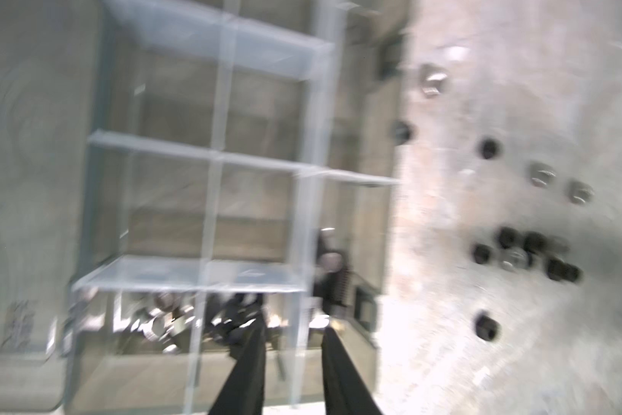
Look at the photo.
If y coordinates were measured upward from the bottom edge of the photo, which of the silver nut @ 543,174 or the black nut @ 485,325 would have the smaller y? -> the black nut
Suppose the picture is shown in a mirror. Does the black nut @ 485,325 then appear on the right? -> no
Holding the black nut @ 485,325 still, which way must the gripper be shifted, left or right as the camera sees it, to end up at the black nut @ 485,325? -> right
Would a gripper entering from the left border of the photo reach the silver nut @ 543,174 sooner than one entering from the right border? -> no
